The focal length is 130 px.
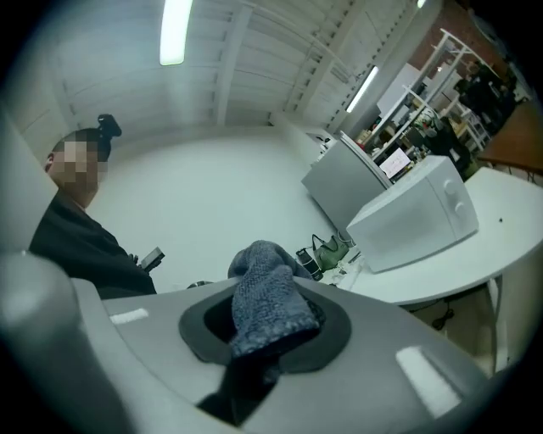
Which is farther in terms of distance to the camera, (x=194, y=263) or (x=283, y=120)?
(x=283, y=120)

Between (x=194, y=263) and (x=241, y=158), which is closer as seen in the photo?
(x=194, y=263)

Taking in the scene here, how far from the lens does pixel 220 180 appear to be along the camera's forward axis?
1021 millimetres

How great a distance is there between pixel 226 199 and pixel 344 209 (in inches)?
36.79

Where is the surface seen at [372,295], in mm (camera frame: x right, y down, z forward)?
(377, 296, 348)

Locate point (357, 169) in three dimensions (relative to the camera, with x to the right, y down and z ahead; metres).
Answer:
(0.629, -0.320, 0.789)

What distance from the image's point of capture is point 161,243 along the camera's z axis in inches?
25.55

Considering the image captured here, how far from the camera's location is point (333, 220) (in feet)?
3.444

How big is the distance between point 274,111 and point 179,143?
60.82 inches

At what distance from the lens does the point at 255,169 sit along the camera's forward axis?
122.4 cm

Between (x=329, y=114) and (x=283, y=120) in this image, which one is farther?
(x=329, y=114)

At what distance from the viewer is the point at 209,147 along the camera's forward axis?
1.182m

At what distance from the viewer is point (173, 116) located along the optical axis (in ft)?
3.483

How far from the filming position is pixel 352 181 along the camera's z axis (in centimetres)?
84.3

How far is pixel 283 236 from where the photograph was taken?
95.7 centimetres

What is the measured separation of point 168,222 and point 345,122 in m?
4.220

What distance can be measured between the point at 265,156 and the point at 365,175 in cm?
102.8

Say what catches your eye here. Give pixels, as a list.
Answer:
- microwave (416, 214)
- cloth (265, 298)
